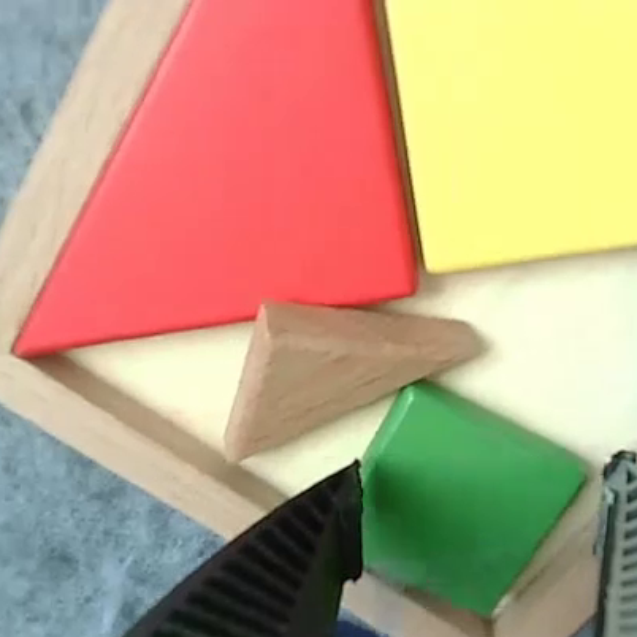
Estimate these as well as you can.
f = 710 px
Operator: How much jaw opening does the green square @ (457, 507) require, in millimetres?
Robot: 36 millimetres.
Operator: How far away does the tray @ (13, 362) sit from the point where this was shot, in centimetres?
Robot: 12.1 centimetres.
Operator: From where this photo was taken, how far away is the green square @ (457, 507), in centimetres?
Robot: 12.8 centimetres.
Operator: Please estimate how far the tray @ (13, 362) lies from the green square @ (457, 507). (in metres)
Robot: 0.080 metres.
